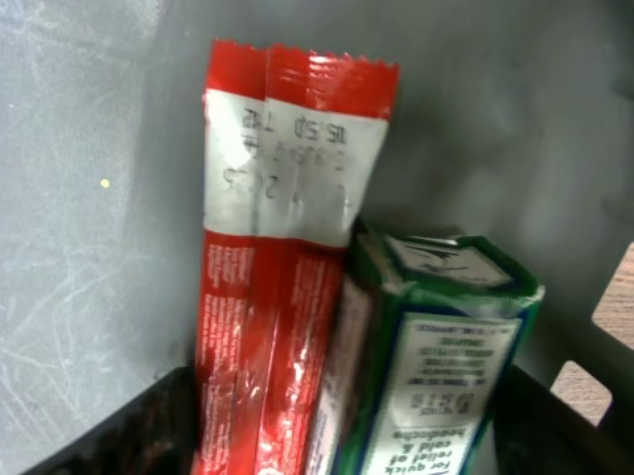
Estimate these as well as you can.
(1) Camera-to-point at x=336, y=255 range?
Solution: 8 cm
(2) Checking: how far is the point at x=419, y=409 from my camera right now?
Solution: 8 cm
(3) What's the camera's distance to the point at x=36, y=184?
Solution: 9 cm
